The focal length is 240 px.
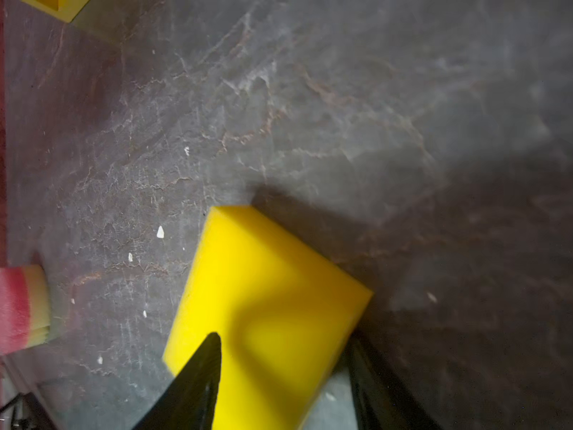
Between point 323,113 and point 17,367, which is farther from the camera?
point 17,367

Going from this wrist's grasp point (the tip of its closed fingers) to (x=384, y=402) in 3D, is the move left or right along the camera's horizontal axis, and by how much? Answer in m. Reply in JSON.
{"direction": "right", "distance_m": 0.029}

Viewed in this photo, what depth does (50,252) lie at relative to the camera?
0.995 ft

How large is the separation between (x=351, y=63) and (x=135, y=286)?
0.675 ft

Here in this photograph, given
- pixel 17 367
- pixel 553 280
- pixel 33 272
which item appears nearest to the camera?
pixel 553 280

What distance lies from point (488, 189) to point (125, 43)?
0.256 m

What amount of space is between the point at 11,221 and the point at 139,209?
440mm

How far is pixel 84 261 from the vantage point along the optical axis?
245 millimetres

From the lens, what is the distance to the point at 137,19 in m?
0.179

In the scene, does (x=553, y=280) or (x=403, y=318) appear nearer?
(x=553, y=280)

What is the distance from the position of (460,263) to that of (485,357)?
27mm

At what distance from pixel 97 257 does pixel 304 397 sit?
237 mm

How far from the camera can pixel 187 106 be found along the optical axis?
15.0 cm

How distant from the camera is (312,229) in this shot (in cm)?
10.7

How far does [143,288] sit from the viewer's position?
0.185 metres

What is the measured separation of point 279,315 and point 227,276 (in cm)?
2.6

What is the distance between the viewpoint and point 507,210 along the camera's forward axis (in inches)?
2.88

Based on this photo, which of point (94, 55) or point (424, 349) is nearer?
point (424, 349)

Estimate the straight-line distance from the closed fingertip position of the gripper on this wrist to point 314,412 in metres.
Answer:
0.040

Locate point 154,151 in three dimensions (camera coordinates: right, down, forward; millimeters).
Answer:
(-96, -43, 172)

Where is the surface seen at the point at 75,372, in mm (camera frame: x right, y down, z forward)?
(-234, 163, 266)

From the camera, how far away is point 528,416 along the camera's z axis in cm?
7.3

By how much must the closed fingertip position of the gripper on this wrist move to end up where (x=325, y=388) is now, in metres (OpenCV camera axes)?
(0.020, 0.022, 0.011)

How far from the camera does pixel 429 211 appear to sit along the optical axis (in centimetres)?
8.4

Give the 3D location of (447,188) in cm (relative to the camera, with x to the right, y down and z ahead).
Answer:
(5.3, -0.8, 8.1)

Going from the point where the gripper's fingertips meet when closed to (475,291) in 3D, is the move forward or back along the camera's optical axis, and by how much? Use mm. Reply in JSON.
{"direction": "back", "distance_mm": 18}

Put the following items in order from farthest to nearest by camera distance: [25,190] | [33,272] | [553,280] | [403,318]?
[25,190]
[33,272]
[403,318]
[553,280]
